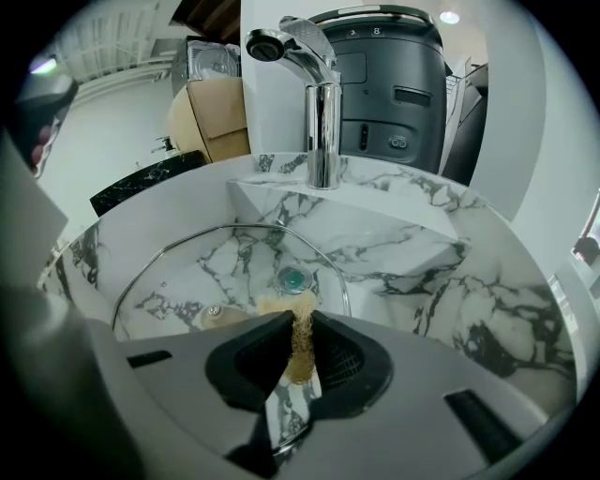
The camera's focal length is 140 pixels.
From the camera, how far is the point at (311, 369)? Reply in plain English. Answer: The camera is separated from the point at (311, 369) by 9.6cm.
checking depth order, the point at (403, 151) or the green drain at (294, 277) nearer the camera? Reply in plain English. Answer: In the depth comparison of the point at (403, 151) and the green drain at (294, 277), the closer one is the green drain at (294, 277).
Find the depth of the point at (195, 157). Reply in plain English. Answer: The point at (195, 157) lies at roughly 49.1cm from the camera.
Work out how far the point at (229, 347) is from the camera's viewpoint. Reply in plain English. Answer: The range from the camera to the point at (229, 347) is 5.5cm.
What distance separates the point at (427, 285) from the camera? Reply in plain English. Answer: Measured from the camera, the point at (427, 285) is 13.8cm away.
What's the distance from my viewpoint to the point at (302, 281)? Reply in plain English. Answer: In camera coordinates, the point at (302, 281) has a depth of 22.3cm.
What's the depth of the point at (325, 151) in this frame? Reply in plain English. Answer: In this image, the depth of the point at (325, 151) is roughly 15.7cm.
